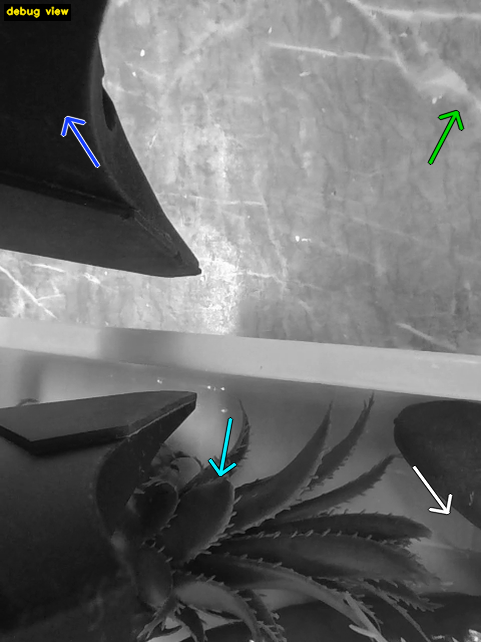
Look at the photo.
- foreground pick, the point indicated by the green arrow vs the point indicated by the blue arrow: The point indicated by the blue arrow
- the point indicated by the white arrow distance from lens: 16.2 cm
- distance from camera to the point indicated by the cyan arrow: 14.8 cm
